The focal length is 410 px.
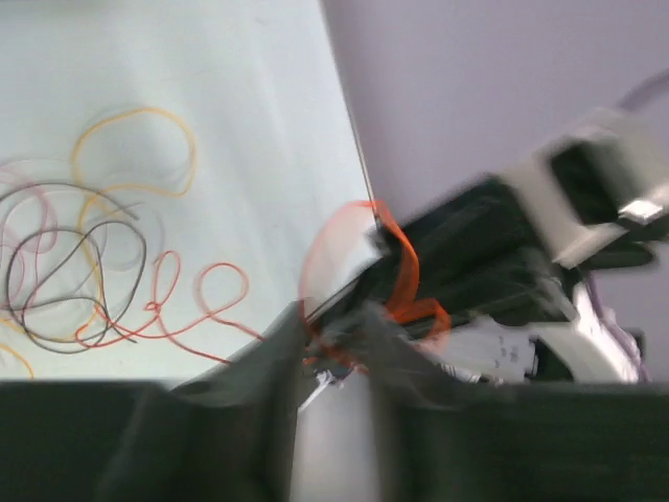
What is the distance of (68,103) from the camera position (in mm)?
415

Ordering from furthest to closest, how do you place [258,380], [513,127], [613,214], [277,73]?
[513,127], [277,73], [613,214], [258,380]

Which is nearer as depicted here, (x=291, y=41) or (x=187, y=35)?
(x=187, y=35)

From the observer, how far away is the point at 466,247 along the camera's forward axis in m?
0.210

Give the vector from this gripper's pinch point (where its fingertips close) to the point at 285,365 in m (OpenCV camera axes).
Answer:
(-0.009, 0.005, -0.065)

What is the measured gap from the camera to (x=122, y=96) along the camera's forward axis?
45.8 cm

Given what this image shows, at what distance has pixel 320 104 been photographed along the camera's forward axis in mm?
735

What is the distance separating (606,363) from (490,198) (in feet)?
0.982

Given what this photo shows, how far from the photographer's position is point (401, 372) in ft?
0.257

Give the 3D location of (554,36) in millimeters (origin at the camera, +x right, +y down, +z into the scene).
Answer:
(339, -341, 632)

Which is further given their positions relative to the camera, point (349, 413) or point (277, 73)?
point (349, 413)

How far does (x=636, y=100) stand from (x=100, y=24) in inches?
28.43

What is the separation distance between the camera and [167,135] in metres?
0.501

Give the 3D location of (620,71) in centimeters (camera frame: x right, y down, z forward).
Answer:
(42.0, -27.2, 60.1)

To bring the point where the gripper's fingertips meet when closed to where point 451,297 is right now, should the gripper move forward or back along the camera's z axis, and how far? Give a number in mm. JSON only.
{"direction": "forward", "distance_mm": 65}

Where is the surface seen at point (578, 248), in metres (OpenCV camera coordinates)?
(0.125, -0.003, 0.210)

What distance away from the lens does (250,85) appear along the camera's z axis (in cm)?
60.6

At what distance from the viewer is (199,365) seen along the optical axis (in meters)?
0.531

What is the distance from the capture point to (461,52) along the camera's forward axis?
717 mm

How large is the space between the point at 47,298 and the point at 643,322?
2.944 feet

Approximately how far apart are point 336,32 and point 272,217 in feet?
1.345

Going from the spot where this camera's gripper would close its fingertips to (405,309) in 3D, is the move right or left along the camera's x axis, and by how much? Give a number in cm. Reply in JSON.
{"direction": "right", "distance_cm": 3.7}

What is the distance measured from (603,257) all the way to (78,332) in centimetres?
47.5

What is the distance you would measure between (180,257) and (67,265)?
0.127 m

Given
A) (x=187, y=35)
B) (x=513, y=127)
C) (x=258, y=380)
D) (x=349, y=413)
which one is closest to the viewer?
(x=258, y=380)

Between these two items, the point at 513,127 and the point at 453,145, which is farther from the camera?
the point at 453,145

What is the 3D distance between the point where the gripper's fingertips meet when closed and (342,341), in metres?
0.067
